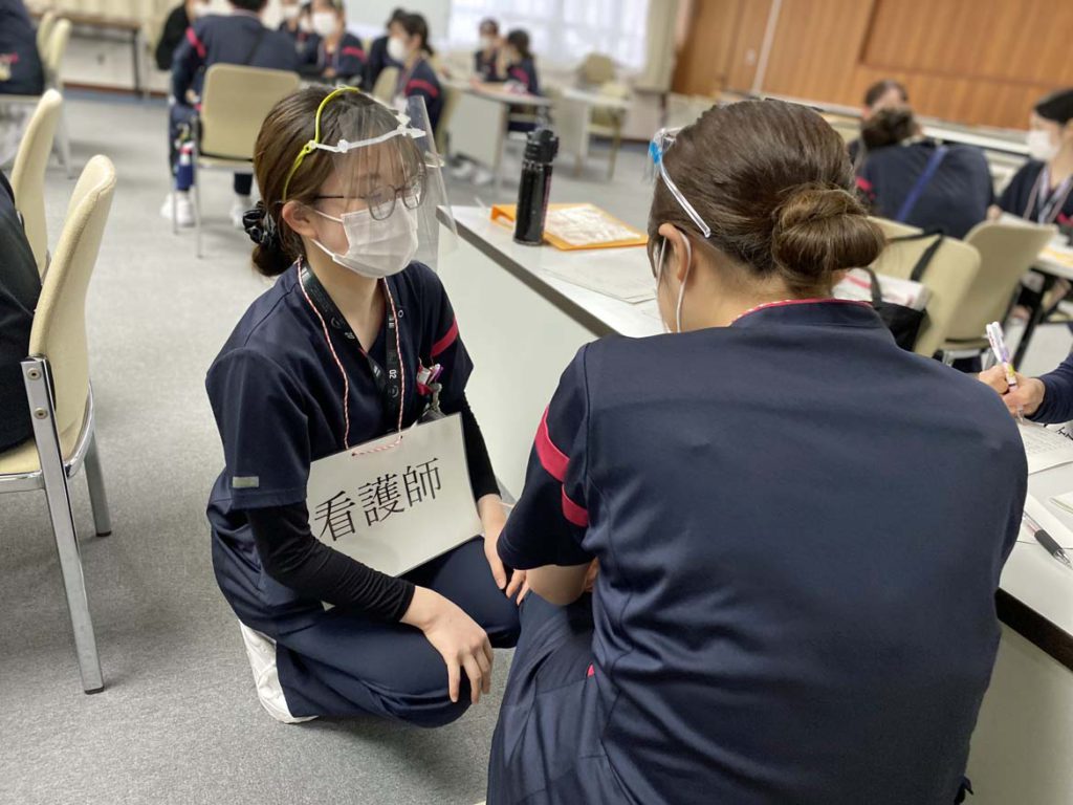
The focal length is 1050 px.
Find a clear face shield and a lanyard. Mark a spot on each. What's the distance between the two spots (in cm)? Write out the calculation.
Clear face shield: pixel (377, 186), depth ≈ 129.5 cm
Lanyard: pixel (393, 357), depth ≈ 139.4 cm
Gap across the image ≈ 20.8 cm
Depth gap = 139.4 - 129.5 = 9.9 cm
Straight-line distance = √(gap across the image² + depth gap²) = √(20.8² + 9.9²) = 23.0 cm
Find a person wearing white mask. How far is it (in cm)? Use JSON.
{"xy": [335, 404], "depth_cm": 132.1}
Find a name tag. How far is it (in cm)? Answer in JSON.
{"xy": [396, 498], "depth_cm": 144.4}
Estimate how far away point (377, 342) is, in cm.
138.7
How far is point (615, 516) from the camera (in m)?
0.918
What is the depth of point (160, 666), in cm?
152.1
